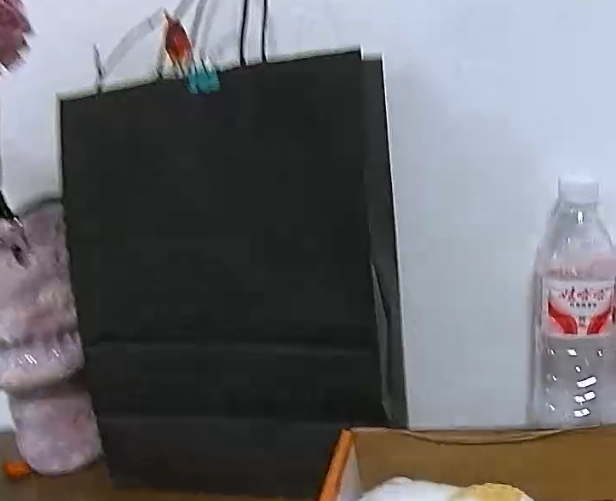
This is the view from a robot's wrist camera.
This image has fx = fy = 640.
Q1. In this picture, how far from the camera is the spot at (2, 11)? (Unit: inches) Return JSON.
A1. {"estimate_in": 15.4}

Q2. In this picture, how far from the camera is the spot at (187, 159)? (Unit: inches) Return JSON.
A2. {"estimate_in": 17.6}

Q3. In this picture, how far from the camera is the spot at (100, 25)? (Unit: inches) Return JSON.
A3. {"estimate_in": 21.7}

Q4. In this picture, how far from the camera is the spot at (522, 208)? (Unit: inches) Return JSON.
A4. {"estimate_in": 19.6}

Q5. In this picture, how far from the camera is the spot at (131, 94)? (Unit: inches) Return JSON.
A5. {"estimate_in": 17.9}

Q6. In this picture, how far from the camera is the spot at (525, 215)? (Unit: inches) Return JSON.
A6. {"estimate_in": 19.6}

